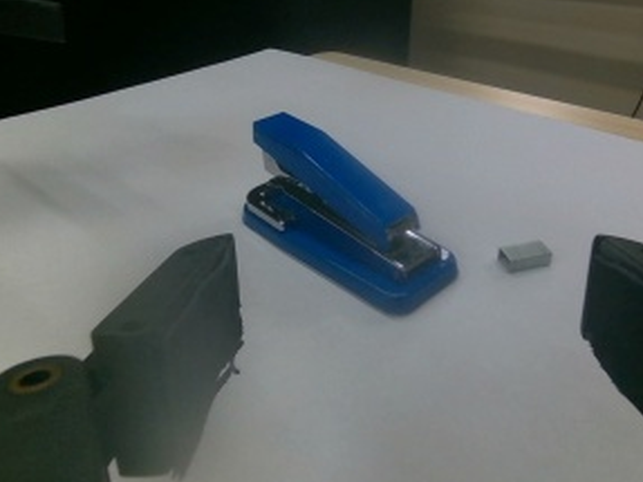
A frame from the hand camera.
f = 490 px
I'd like to know the width of the blue stapler. [cm] Reply in plain English.
Measured across, the blue stapler comes to 6 centimetres.

distance from camera to the blue stapler (cm)? Reply in plain English.
The z-distance from the camera to the blue stapler is 26 centimetres.

